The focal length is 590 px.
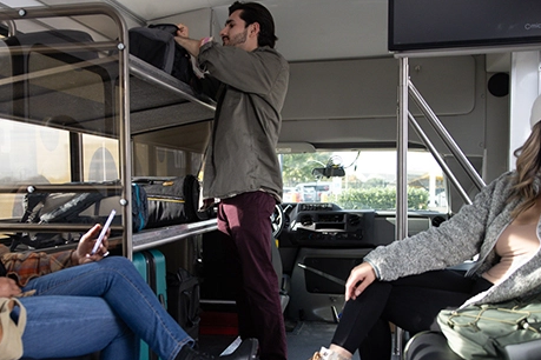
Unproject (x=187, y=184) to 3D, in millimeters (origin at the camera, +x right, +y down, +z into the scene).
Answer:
(-528, 29, 3723)

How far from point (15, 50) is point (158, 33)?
721mm

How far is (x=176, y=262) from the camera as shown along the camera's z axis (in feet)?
14.3

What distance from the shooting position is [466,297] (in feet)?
8.15

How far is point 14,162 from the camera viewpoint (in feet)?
11.0

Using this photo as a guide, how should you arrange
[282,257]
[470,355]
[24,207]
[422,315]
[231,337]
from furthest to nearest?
[282,257]
[231,337]
[24,207]
[422,315]
[470,355]

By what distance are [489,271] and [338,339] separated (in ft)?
2.35

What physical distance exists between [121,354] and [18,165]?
1681 mm

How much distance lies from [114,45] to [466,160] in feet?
6.87

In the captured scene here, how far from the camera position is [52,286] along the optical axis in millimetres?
2250

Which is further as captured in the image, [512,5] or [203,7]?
[203,7]

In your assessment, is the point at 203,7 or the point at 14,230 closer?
the point at 14,230

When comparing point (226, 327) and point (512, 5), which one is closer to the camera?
point (512, 5)

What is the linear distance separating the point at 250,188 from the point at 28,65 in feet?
4.28

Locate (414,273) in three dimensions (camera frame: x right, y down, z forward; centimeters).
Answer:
(60, 40, 248)

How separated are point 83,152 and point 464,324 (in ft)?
8.40

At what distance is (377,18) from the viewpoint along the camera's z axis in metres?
5.56

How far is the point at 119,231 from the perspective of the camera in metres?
2.73

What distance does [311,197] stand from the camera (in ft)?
21.4

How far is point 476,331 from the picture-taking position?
1952 mm

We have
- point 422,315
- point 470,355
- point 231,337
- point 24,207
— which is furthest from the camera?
point 231,337

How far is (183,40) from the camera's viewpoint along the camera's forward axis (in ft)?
10.8

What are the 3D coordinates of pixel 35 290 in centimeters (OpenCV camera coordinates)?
(-93, 44, 225)
